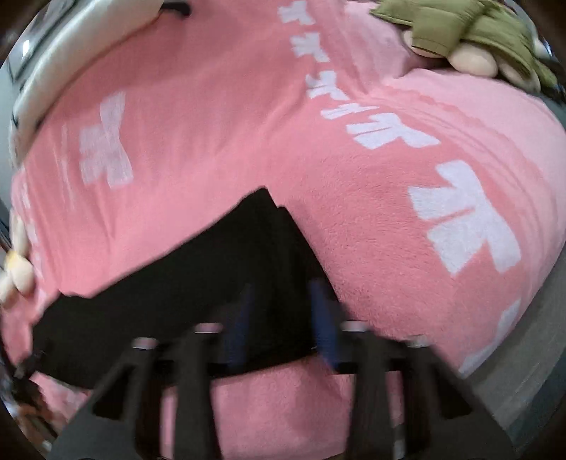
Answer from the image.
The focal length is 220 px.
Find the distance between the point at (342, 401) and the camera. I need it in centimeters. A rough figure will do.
~9 centimeters

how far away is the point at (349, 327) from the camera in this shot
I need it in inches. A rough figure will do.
~3 inches

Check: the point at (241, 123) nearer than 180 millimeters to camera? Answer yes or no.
No

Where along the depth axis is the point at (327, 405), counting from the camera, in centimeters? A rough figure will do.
~9 centimeters

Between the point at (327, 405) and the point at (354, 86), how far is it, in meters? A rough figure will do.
~0.56 meters

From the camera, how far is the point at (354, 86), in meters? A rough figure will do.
~0.41 meters

